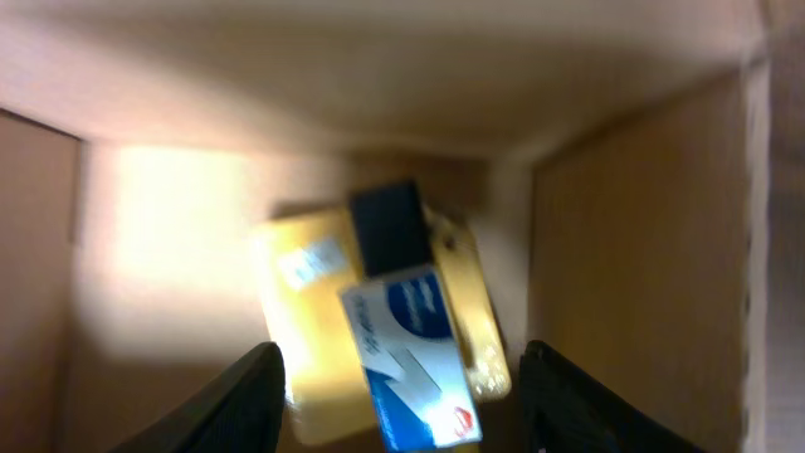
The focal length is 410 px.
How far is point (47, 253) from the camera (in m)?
0.147
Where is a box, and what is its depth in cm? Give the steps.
Pixel: (398, 313)
Edges: (366, 378), (458, 351)
Span in the image = sqrt((458 - 366)^2 + (378 - 351)^2) = 96 px
Real span ≈ 2.8 cm
Distance = focal length * real span / span in the image = 410 * 2.8 / 96 = 12.0 cm
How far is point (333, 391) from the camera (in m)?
0.141
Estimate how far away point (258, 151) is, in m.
0.163
